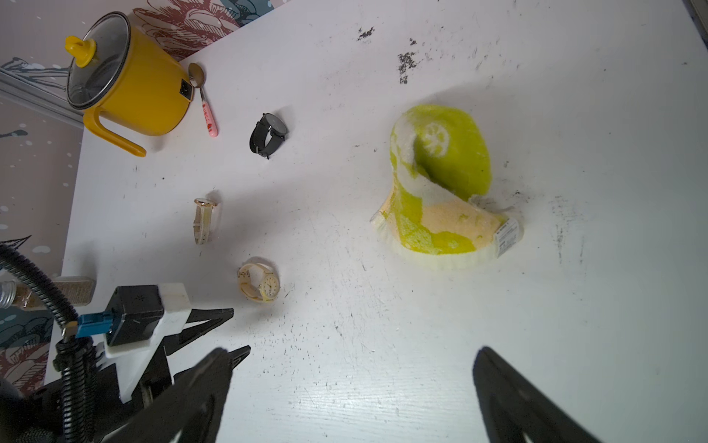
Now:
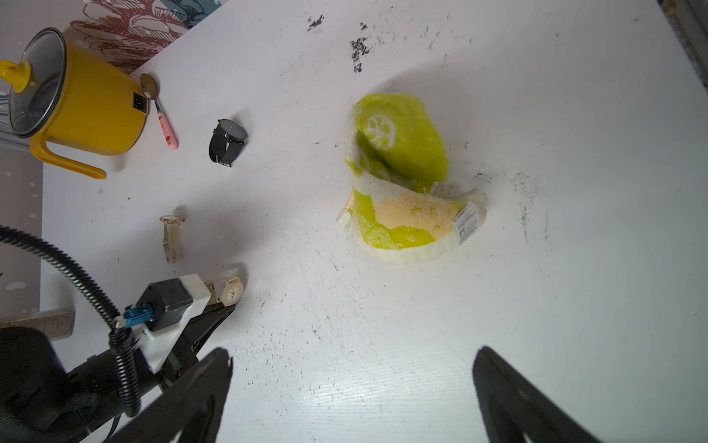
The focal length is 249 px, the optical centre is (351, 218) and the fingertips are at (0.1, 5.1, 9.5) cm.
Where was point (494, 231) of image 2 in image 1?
[529, 249]
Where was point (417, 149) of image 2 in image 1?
[466, 160]
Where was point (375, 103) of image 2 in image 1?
[428, 113]
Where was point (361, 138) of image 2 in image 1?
[417, 143]
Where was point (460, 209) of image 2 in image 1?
[503, 222]
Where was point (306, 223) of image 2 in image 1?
[338, 221]
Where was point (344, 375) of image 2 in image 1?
[363, 374]
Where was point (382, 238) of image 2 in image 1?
[422, 241]
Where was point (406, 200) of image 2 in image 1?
[455, 206]
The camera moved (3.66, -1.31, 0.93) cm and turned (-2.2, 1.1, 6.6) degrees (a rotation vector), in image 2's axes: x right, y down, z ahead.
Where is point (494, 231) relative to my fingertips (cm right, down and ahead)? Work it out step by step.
In image 1: (529, 249)
Lens distortion: small
Without the rotation = (529, 249) rotated by (2.2, -1.1, -6.6) degrees = (523, 219)
Parallax in x = 523 - 494 = 29 px
Pixels from centre = 523 - 351 = 172 px
Depth = (focal length * move right - pixels from centre * move ahead) / parallax = (249 * 3.66 - 172 * 0.93) / 29 = (911.34 - 159.96) / 29 = 751.38 / 29 = 25.9 cm
Right of the camera: about 14.9 cm
Down from the camera: about 1.2 cm
Offset = (right, down, depth) - fingertips = (14.9, 1.2, 25.9) - (0.1, 5.1, 9.5) = (14.8, -3.9, 16.4) cm
Is that point where the fingertips would close? no
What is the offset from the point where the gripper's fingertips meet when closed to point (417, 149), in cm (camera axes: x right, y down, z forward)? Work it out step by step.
In image 1: (466, 160)
Lens distortion: small
Without the rotation = (466, 160) rotated by (2.2, -1.1, -6.6) degrees = (453, 138)
Parallax in x = 453 - 417 = 36 px
Pixels from centre = 453 - 351 = 102 px
Depth = (focal length * move right - pixels from centre * move ahead) / parallax = (249 * 3.66 - 102 * 0.93) / 36 = (911.34 - 94.86) / 36 = 816.48 / 36 = 22.7 cm
Right of the camera: about 6.0 cm
Down from the camera: about -5.9 cm
Offset = (right, down, depth) - fingertips = (6.0, -5.9, 22.7) - (0.1, 5.1, 9.5) = (5.9, -11.0, 13.2) cm
Is that point where the fingertips would close? no
